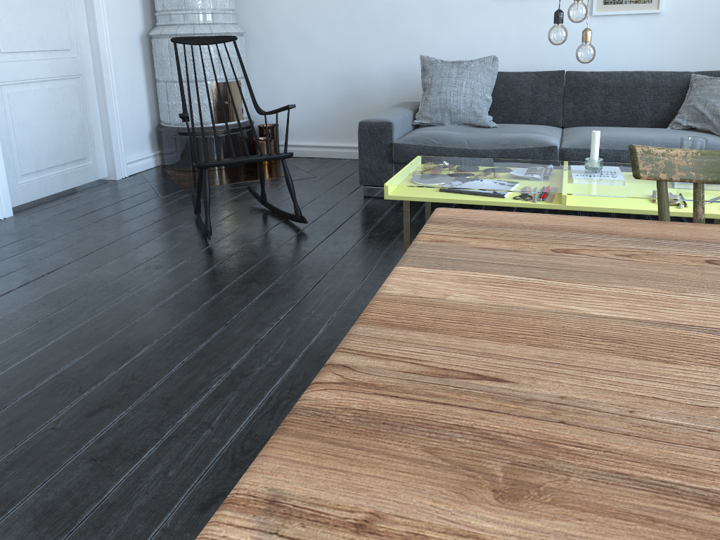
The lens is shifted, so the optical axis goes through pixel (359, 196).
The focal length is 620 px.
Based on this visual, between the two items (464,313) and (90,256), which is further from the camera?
(90,256)

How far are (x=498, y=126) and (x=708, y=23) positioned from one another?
1.55m

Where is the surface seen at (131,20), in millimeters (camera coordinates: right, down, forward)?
(-1707, -1313, 4633)

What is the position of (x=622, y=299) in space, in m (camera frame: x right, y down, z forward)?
(0.29, 0.11, 0.67)

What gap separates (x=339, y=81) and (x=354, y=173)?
2.81 ft

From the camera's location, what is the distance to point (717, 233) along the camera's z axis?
86 cm

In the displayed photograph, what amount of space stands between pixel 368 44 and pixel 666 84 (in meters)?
2.12

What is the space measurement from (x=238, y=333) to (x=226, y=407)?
17.4 inches

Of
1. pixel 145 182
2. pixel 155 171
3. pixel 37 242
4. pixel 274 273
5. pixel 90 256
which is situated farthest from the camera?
pixel 155 171

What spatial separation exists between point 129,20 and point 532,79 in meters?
2.95

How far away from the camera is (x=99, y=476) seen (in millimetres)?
1469

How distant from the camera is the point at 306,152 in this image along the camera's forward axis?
5163mm

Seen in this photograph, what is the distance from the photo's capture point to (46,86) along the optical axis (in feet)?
13.1

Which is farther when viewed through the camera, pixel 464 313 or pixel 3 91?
pixel 3 91

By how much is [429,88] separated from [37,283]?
256 cm

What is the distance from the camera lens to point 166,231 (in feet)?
10.9

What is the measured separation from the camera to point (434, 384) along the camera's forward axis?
20.6 inches

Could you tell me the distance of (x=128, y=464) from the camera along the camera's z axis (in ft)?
4.95

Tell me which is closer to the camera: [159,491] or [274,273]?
[159,491]

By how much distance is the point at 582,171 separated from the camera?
10.2m

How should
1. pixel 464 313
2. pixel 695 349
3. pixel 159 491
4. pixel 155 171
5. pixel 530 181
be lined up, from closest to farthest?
pixel 695 349
pixel 464 313
pixel 159 491
pixel 155 171
pixel 530 181

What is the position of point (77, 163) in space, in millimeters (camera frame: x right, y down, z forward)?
(-1951, -226, 4278)

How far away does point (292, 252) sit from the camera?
293 cm
